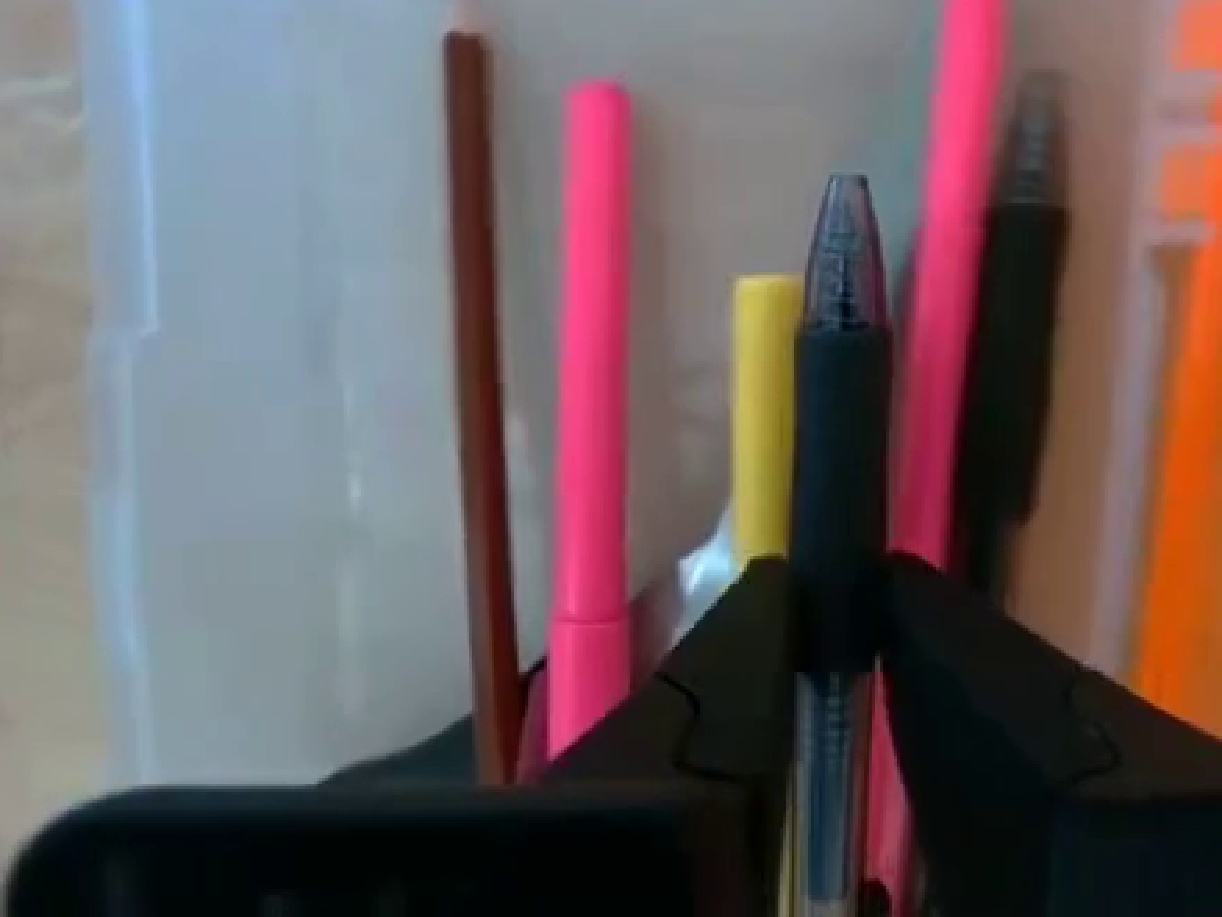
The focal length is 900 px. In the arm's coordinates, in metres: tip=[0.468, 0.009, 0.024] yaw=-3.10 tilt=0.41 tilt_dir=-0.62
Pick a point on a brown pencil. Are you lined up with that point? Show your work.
Brown pencil: at (465, 43)
Where the gripper would land: (829, 582)
Offset right in the picture ~ -0.066 m
Offset up in the picture ~ 0.077 m
Picture right, in the arm's axes = (cos(yaw), sin(yaw)) = (cos(-3.10), sin(-3.10)) = (-0.999, -0.042)
Picture up, in the arm's axes = (-sin(yaw), cos(yaw)) = (0.042, -0.999)
Move = offset right * picture right + offset up * picture up = -0.066 * (-0.999, -0.042) + 0.077 * (0.042, -0.999) = (0.069, -0.074) m
Target = tip + move = (0.468, 0.009) + (0.069, -0.074) = (0.537, -0.065) m
Length of the move = sqrt(0.069**2 + (-0.074)**2) = 0.101 m
Lined up (within 0.02 m)? 0.101 >= 0.02, so no
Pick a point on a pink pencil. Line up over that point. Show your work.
Pink pencil: at (587, 637)
Where the gripper would land: (829, 582)
Offset right in the picture ~ -0.039 m
Offset up in the picture ~ -0.013 m
Picture right, in the arm's axes = (cos(yaw), sin(yaw)) = (cos(-3.10), sin(-3.10)) = (-0.999, -0.042)
Picture up, in the arm's axes = (-sin(yaw), cos(yaw)) = (0.042, -0.999)
Move = offset right * picture right + offset up * picture up = -0.039 * (-0.999, -0.042) + (-0.013) * (0.042, -0.999) = (0.038, 0.015) m
Target = tip + move = (0.468, 0.009) + (0.038, 0.015) = (0.506, 0.024) m
Length of the move = sqrt(0.038**2 + 0.015**2) = 0.041 m
Lined up before moving (within 0.02 m)? 0.041 >= 0.02, so no
